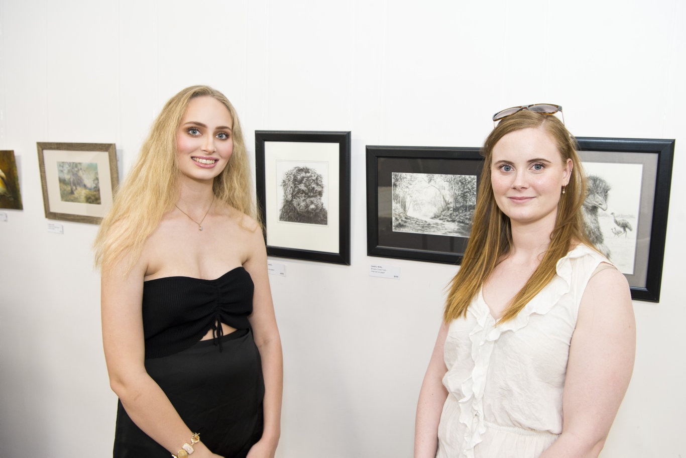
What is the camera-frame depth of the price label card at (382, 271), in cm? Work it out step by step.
Edge pixels: (369, 270), (400, 273)
Real size across the view ~ 15.8 cm
Size in the image = sqrt((400 - 369)**2 + (273 - 270)**2) = 31 px
Focal length ~ 500 px
Depth = focal length * real size / size in the image = 500 * 15.8 / 31 = 254.8 cm
